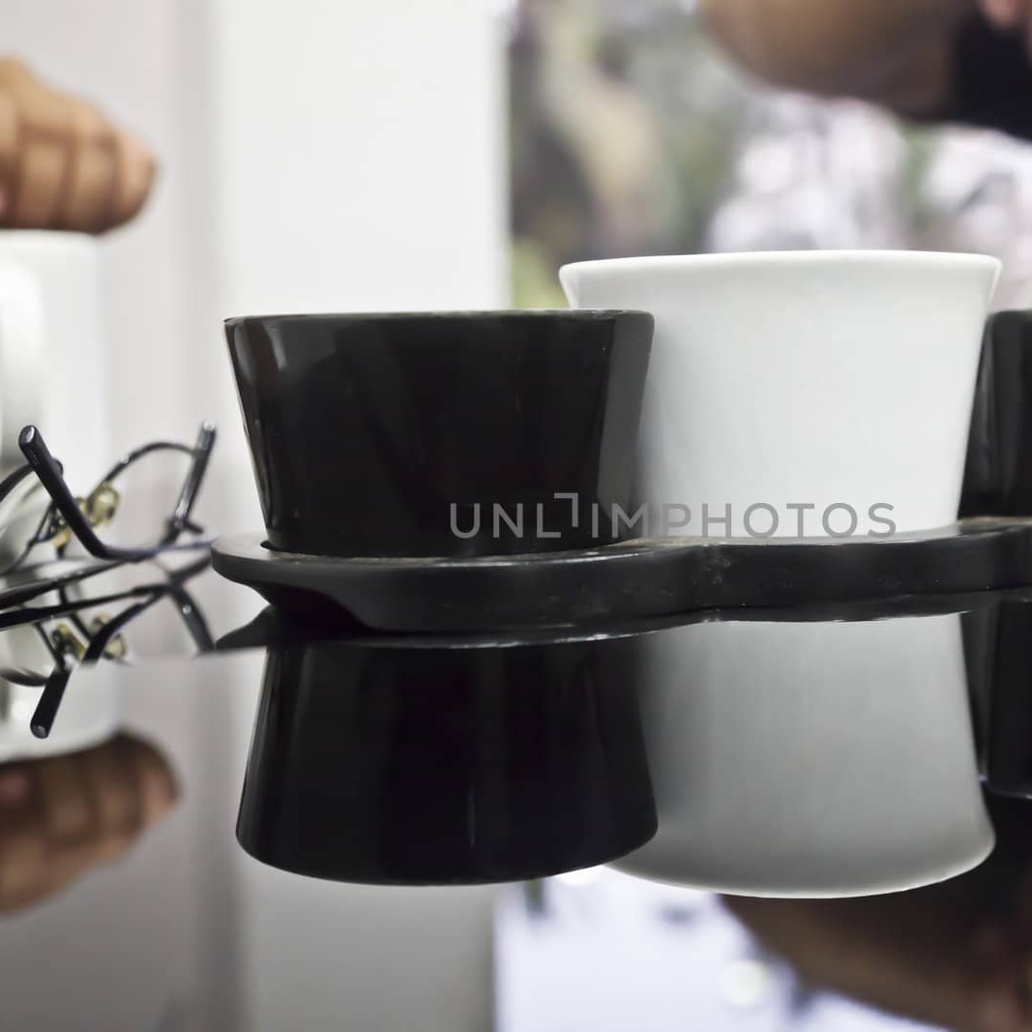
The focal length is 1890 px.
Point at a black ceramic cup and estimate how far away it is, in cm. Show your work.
Pixel: (441, 428)
Edge pixels: (246, 432), (635, 426)
Span in pixels = √((635 − 246)² + (432 − 426)²) = 389 px
Real span ≈ 7.1 cm
Depth = focal length × real span ÷ span in pixels = 1890 × 7.1 ÷ 389 = 34.5 cm
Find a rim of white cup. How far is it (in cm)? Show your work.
Pixel: (790, 258)
Edge pixels: (561, 268), (1001, 262)
Span in pixels = √((1001 − 561)² + (268 − 262)²) = 440 px
Real span ≈ 8.5 cm
Depth = focal length × real span ÷ span in pixels = 1890 × 8.5 ÷ 440 = 36.5 cm
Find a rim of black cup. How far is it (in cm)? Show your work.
Pixel: (453, 314)
Edge pixels: (224, 320), (651, 314)
Span in pixels = √((651 − 224)² + (320 − 314)²) = 427 px
Real span ≈ 7.6 cm
Depth = focal length × real span ÷ span in pixels = 1890 × 7.6 ÷ 427 = 33.6 cm
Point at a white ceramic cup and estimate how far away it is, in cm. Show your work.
Pixel: (803, 387)
Edge pixels: (568, 297), (973, 394)
Span in pixels = √((973 − 568)² + (394 − 297)²) = 416 px
Real span ≈ 8.2 cm
Depth = focal length × real span ÷ span in pixels = 1890 × 8.2 ÷ 416 = 37.3 cm
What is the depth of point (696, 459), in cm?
37.7
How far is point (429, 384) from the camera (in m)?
0.337
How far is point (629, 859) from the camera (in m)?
0.257
